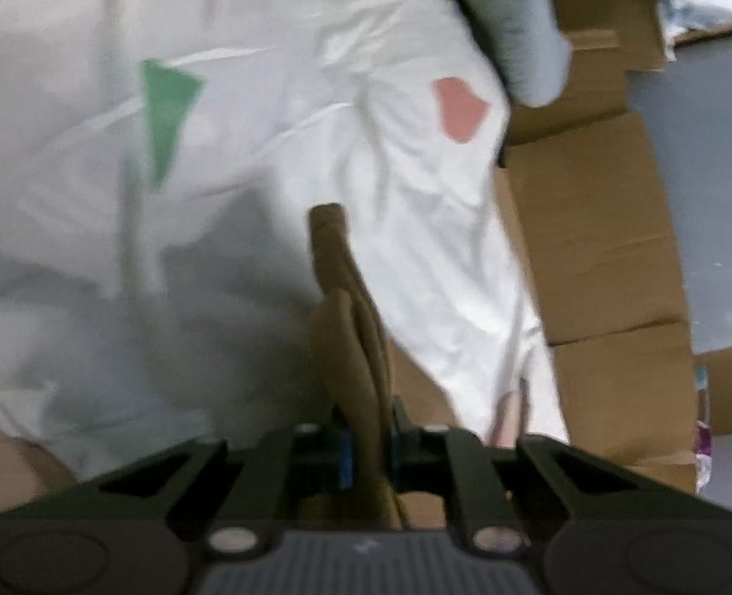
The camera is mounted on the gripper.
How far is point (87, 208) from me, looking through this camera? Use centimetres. 14.8 cm
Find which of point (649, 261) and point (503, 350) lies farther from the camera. point (649, 261)
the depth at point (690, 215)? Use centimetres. 50.9 cm
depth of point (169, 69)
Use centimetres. 17.5 cm
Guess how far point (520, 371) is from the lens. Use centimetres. 47.1 cm
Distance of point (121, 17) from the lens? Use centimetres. 15.8 cm
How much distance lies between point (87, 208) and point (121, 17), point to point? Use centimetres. 9.9 cm
